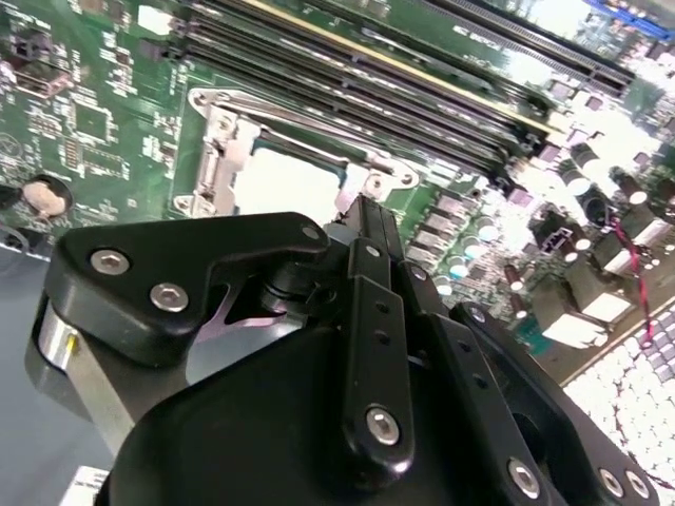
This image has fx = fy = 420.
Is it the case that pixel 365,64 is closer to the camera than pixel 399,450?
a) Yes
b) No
b
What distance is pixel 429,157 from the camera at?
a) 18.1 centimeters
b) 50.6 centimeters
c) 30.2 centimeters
a
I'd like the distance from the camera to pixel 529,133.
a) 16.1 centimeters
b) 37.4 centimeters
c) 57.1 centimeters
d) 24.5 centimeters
a
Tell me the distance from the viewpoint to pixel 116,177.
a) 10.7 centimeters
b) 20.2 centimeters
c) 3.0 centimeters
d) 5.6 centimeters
b
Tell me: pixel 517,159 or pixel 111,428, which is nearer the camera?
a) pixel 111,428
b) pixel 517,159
a
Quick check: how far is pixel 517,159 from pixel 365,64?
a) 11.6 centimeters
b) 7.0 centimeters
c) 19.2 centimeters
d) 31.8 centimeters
b
